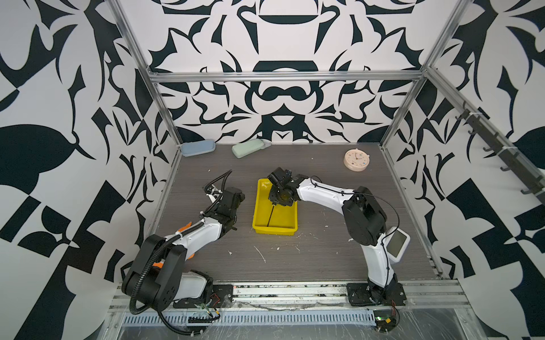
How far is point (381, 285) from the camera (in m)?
0.635
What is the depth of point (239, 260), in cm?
84.1
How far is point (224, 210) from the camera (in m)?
0.707
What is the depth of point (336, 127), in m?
1.198
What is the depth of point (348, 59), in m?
0.914
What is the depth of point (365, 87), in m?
1.019
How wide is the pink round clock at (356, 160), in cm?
13.0
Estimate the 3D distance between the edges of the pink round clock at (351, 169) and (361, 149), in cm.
14.0
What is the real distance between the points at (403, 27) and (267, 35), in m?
0.521
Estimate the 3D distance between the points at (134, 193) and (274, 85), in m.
0.768
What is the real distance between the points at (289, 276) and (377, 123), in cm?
90.7
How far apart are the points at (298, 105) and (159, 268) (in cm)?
90.8
